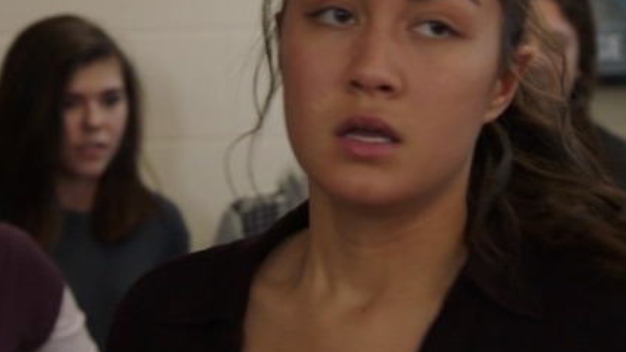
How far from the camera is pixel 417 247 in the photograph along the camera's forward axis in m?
1.32

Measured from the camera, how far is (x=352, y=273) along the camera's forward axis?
134cm

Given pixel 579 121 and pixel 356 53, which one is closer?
pixel 356 53

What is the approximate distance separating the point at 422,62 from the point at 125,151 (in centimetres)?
205

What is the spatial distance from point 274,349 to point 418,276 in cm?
14

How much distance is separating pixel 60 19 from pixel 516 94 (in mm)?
1891

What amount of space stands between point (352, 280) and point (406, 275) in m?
0.05

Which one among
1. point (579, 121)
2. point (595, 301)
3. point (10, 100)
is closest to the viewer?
point (595, 301)

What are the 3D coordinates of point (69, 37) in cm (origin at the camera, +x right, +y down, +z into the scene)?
(-47, -27, 313)

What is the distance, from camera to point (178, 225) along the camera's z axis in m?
3.26

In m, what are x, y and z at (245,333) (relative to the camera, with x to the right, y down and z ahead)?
(-0.06, 0.13, 1.38)

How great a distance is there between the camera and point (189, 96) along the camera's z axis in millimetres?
3433

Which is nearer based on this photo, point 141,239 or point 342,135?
point 342,135

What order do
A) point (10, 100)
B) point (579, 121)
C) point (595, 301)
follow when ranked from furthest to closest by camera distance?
point (10, 100), point (579, 121), point (595, 301)

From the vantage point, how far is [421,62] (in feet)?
4.05

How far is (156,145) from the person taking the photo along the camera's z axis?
136 inches

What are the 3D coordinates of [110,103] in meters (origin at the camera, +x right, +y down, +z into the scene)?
(-0.40, -0.14, 3.20)

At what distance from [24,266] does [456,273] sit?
1557 millimetres

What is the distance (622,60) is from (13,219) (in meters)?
1.37

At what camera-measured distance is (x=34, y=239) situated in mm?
3106

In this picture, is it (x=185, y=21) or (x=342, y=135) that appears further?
(x=185, y=21)

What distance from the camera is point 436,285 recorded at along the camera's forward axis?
1315 millimetres

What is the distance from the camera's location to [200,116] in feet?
11.3
